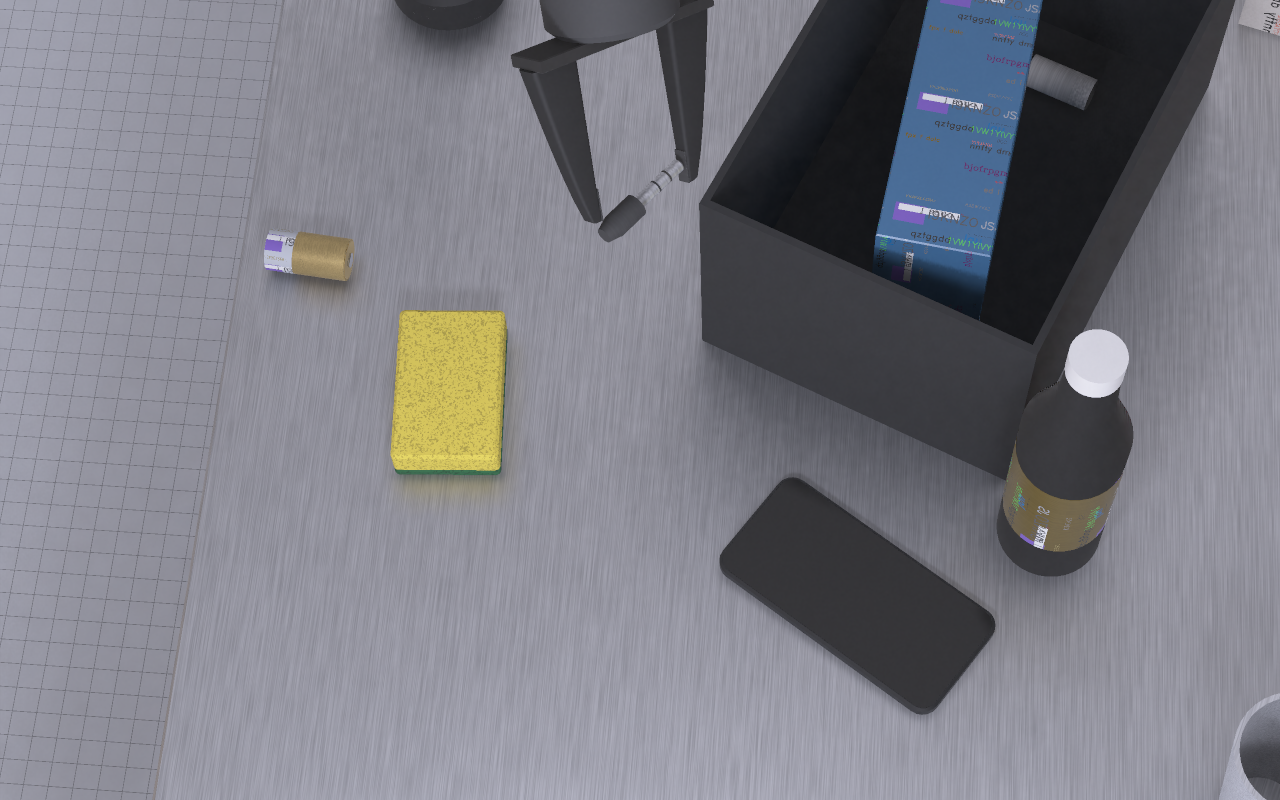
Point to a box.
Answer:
(956,149)

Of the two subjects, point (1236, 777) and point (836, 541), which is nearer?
point (1236, 777)

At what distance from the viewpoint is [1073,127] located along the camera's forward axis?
5.385ft

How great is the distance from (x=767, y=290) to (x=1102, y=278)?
0.688 ft

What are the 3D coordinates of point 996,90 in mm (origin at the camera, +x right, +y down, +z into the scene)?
(197, -171, 1464)

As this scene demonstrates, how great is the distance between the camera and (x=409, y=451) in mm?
1539

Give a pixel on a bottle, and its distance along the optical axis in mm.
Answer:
[1068, 461], 1386 mm

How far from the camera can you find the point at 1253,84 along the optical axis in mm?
1654

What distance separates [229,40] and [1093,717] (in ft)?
4.636

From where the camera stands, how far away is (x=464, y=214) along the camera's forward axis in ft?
5.357

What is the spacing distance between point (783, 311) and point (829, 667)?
20.4cm

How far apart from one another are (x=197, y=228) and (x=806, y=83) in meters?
1.126

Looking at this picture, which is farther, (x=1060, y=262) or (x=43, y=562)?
(x=43, y=562)

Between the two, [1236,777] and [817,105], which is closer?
[1236,777]

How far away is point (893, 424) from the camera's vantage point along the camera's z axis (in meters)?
1.559

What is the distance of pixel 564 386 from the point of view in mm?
1582

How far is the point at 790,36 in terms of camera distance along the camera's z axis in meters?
1.679

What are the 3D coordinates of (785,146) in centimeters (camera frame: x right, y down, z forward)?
(8.5, -14.8, 155.1)

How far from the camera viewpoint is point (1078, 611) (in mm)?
1513
